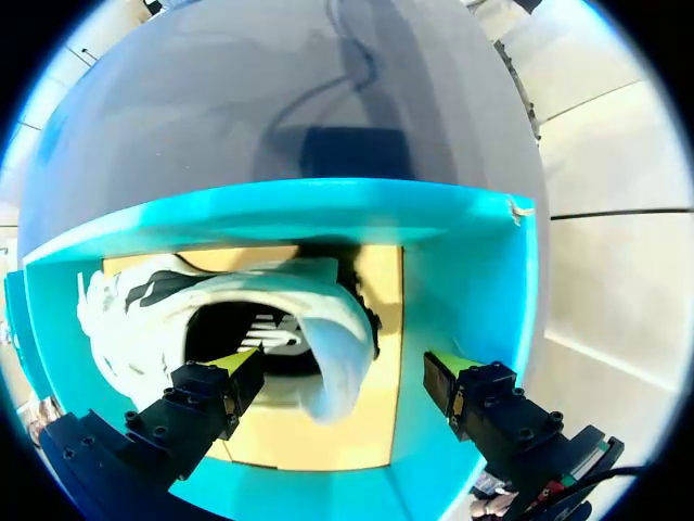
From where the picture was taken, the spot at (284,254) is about 186 mm away.
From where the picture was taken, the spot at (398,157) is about 194 mm away.
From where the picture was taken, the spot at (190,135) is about 174 mm away.
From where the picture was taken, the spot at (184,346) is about 85 mm away.
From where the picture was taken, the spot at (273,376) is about 134 mm away.
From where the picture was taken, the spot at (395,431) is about 205 mm away.
